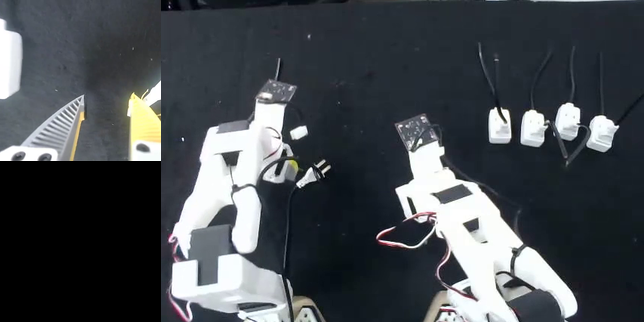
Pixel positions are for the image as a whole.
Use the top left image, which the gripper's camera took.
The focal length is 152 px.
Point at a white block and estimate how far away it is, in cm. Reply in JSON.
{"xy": [8, 63], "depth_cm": 11.4}
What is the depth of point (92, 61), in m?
0.12
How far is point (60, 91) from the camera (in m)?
0.13
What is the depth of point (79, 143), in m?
0.15
